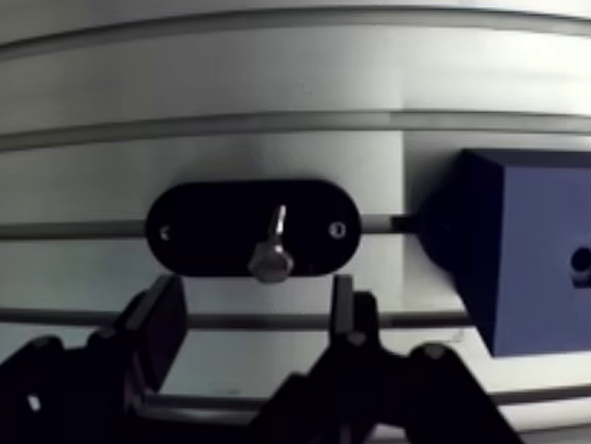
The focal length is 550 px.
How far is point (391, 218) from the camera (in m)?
0.27
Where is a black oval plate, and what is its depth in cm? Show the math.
Position in the image: (208, 218)
Edge pixels: (146, 228), (359, 228)
Apparent span = 359 - 146 = 213 px
Actual span: about 10.3 cm
Depth = focal length * actual span / apparent span = 550 * 10.3 / 213 = 26.6 cm
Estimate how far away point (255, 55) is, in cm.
24.3
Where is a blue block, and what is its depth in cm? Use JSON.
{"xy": [545, 221], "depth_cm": 19.4}
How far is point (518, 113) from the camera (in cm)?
25.3
